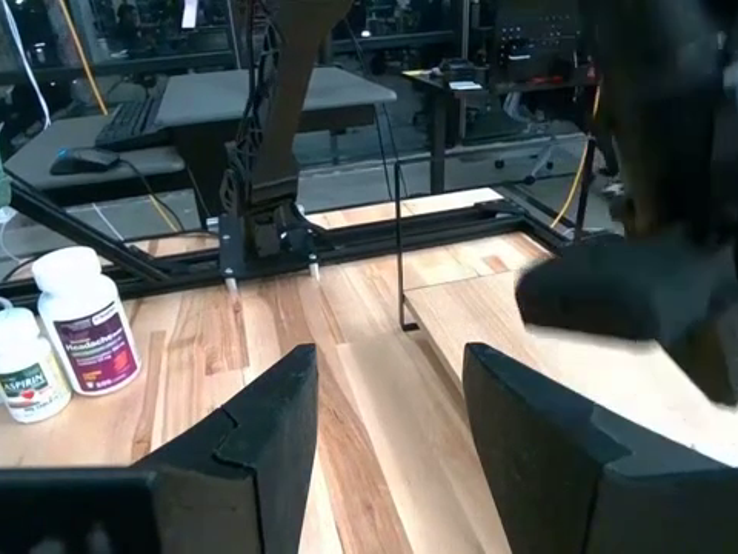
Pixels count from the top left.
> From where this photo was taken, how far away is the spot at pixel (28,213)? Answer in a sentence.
I'd say 0.527 meters.
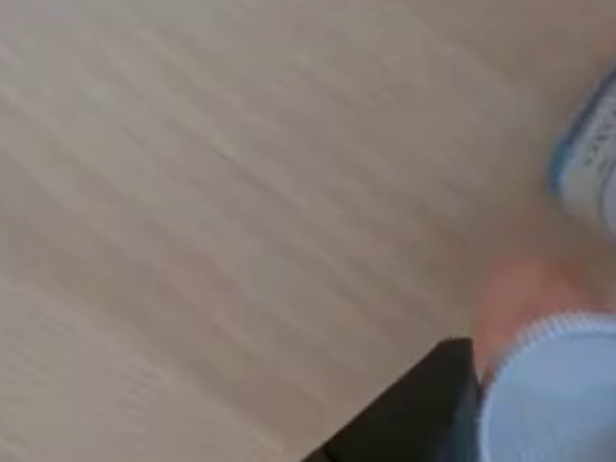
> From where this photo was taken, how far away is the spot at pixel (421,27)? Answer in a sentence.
I'd say 0.161 meters.
